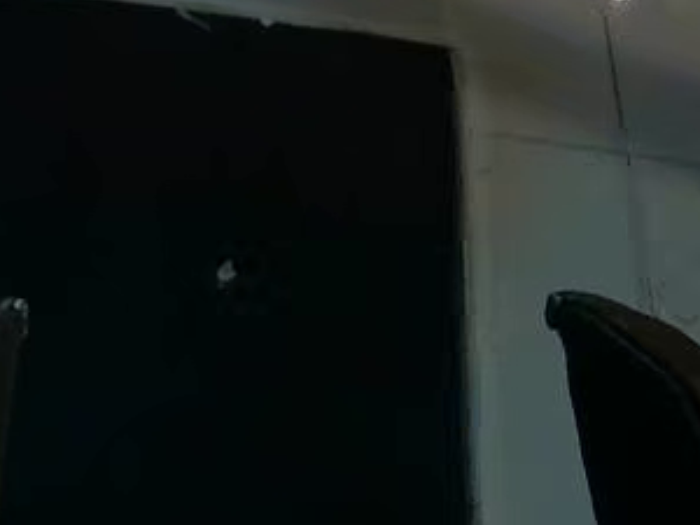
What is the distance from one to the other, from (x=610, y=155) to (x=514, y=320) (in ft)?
0.796

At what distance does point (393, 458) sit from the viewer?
84.5 centimetres

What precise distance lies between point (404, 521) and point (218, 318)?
0.780 ft

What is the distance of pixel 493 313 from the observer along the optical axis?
931 mm

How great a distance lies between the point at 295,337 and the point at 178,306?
111 millimetres

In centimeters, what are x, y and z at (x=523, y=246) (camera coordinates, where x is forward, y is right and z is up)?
(97.6, 16.9, 1.8)

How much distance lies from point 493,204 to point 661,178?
0.632 ft

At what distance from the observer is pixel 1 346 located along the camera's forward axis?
3.89 inches

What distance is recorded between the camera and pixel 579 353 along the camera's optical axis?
4.30 inches

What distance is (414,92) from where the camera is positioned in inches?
41.38

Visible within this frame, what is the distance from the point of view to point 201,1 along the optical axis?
1072 millimetres

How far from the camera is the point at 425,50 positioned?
42.82 inches

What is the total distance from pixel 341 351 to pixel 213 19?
0.423m

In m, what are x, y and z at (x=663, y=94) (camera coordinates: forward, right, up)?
(1.112, 0.349, 0.191)

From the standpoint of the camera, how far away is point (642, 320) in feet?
0.339

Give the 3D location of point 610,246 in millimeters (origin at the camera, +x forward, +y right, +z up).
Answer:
(994, 257, 18)

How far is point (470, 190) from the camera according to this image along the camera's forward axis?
99.9 cm
